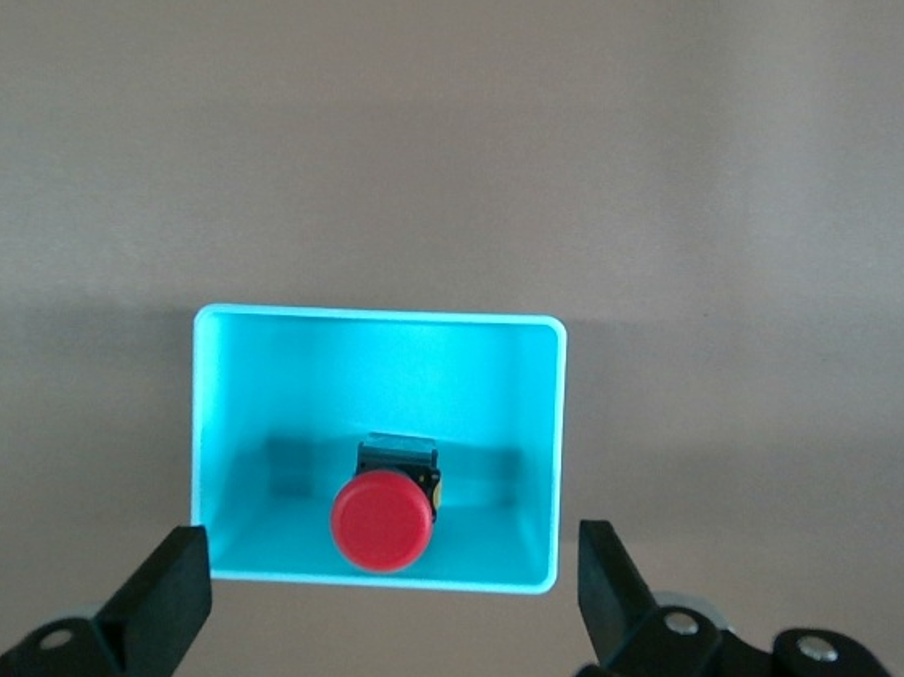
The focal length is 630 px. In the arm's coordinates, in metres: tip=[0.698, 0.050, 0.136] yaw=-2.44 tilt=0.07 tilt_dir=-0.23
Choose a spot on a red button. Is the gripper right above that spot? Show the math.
Red button: at (385, 519)
Spot straight below the gripper: (428, 416)
Error right in the image ≈ -0.012 m
Error up in the image ≈ -0.021 m
Image right, in the arm's axes = (cos(yaw), sin(yaw)) = (cos(-2.44), sin(-2.44)) = (-0.764, -0.645)
Image up, in the arm's axes = (-sin(yaw), cos(yaw)) = (0.645, -0.764)
Move = error right * image right + error up * image up = -0.012 * (-0.764, -0.645) + (-0.021) * (0.645, -0.764) = (-0.004, 0.024) m
New position = tip + move = (0.698, 0.050) + (-0.004, 0.024) = (0.694, 0.074) m
Distance to move = sqrt((-0.004)^2 + 0.024^2) = 0.024 m
Lined up (within 0.02 m)? 0.024 >= 0.02, so no
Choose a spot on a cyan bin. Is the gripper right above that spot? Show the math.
Cyan bin: at (217, 440)
Spot straight below the gripper: (428, 416)
Error right in the image ≈ -0.083 m
Error up in the image ≈ 0.004 m
Image right, in the arm's axes = (cos(yaw), sin(yaw)) = (cos(-2.44), sin(-2.44)) = (-0.764, -0.645)
Image up, in the arm's axes = (-sin(yaw), cos(yaw)) = (0.645, -0.764)
Move = error right * image right + error up * image up = -0.083 * (-0.764, -0.645) + 0.004 * (0.645, -0.764) = (0.066, 0.050) m
New position = tip + move = (0.698, 0.050) + (0.066, 0.050) = (0.764, 0.100) m
Distance to move = sqrt(0.066^2 + 0.050^2) = 0.083 m
Lined up (within 0.02 m)? 0.083 >= 0.02, so no
